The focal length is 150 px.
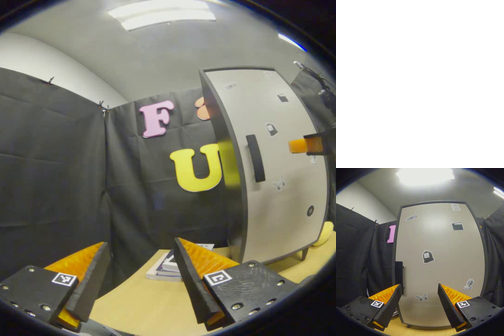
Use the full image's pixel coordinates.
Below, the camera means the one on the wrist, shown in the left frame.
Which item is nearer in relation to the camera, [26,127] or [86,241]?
[26,127]

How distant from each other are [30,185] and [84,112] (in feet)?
2.667

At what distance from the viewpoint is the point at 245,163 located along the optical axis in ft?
1.384

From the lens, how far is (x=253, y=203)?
40.3cm

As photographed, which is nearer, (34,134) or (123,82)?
(34,134)

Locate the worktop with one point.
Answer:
[140, 308]

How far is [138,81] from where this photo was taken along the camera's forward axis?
2.150 metres

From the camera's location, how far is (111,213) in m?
1.026

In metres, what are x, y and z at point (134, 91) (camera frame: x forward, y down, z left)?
(2.445, -1.657, 0.575)

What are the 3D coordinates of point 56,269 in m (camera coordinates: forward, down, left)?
(0.060, 0.087, 0.075)

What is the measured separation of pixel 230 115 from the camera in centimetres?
45.4

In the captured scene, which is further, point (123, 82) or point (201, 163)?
point (123, 82)

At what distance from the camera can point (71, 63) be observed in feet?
3.789

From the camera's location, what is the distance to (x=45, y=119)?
2.075 feet

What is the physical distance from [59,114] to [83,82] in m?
1.072

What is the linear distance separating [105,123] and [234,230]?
131.9 cm

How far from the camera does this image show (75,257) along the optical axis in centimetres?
8.6

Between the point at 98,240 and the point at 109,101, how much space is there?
2.122 metres
